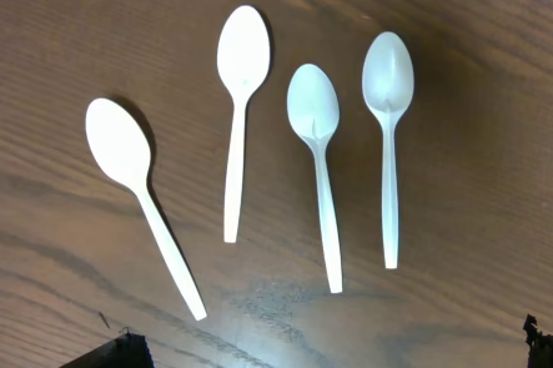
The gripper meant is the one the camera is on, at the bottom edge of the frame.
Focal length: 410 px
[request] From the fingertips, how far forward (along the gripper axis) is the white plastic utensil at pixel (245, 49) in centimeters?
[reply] 24.3
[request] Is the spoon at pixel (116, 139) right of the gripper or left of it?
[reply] left
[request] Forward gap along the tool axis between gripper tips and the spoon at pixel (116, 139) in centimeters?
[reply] 20.6
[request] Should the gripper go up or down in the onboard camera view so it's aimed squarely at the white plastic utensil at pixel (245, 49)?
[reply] up
